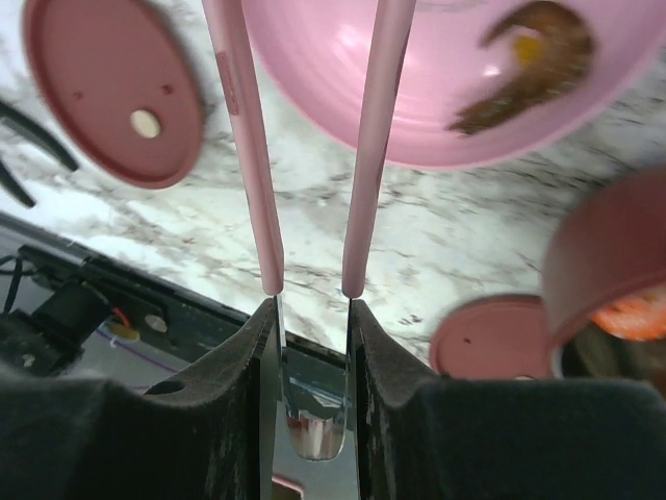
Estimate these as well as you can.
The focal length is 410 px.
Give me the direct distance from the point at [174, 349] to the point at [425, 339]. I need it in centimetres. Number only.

34.0

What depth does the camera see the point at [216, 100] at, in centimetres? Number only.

27.7

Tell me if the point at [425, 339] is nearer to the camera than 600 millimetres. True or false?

True

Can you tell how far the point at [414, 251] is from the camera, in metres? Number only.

0.307

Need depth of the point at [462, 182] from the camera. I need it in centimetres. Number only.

25.9

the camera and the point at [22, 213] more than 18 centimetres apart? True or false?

True

